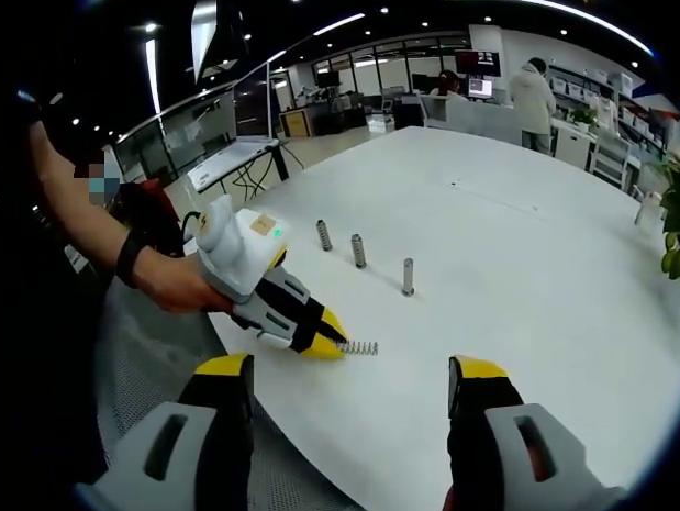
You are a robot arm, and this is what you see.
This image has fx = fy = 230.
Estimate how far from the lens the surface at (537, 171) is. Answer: 51.3 cm
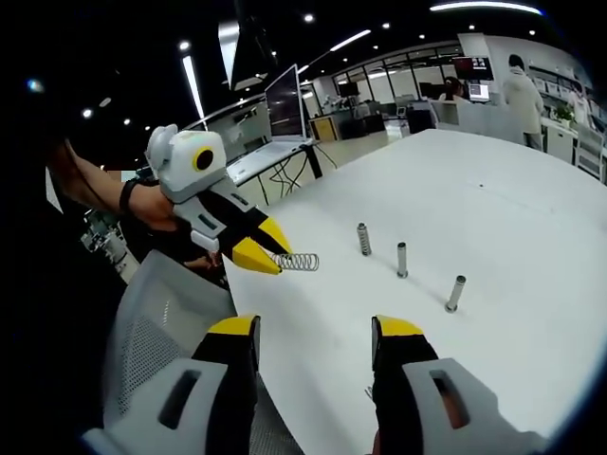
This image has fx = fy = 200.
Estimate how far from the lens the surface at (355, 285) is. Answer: 28.1 cm
